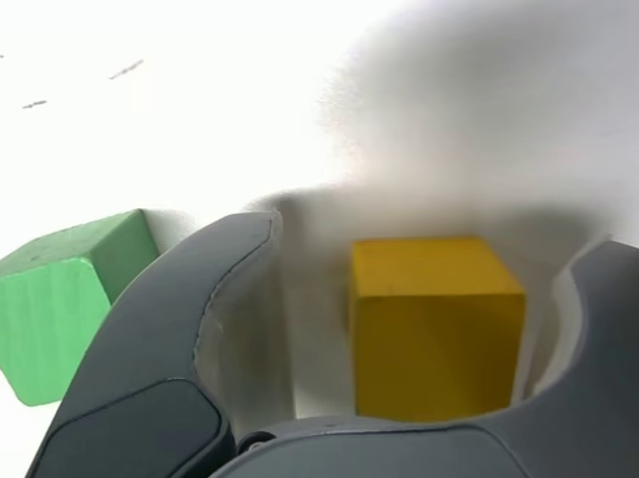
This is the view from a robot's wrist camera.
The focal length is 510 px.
real distance the green cube @ column 60, row 304 to the yellow cube @ column 436, row 330	10 centimetres
distance camera to point column 303, row 262	16 centimetres
the yellow cube @ column 436, row 330 z-depth	13 centimetres
front-most of point column 506, row 422, the green cube @ column 60, row 304	point column 506, row 422
camera range gap point column 106, row 169 over point column 350, row 439	9 centimetres
camera depth of point column 613, row 197	16 centimetres
measured depth of point column 274, row 103	15 centimetres
